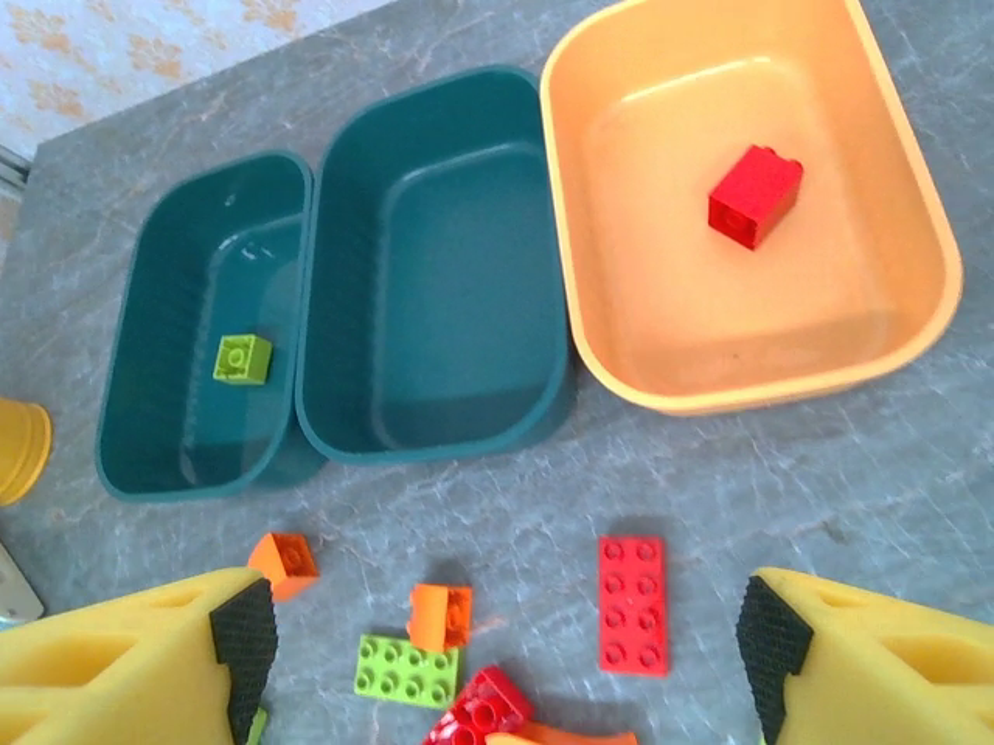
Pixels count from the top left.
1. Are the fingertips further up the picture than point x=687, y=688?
Yes.
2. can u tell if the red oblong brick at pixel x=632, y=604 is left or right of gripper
Right!
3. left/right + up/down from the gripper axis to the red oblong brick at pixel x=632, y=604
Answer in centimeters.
You'd move 6.3 centimeters to the right and 16.1 centimeters down.
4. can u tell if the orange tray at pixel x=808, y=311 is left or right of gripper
Right!
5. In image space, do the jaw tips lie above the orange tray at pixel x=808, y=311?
No.
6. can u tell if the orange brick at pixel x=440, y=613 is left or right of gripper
Left!
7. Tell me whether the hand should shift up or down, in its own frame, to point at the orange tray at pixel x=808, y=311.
To aim directly at the orange tray at pixel x=808, y=311, the end effector must shift, in its own frame, down.
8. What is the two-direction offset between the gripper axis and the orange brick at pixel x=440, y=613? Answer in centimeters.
The in-plane displacement from the gripper axis to the orange brick at pixel x=440, y=613 amounts to 3.3 centimeters to the left and 18.2 centimeters down.
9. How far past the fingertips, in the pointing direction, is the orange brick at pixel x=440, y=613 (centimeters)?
Still 16.0 centimeters.
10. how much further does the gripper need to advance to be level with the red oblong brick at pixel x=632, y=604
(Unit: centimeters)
Still 14.7 centimeters.
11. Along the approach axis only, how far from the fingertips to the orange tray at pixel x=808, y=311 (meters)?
0.231 meters along the approach axis.
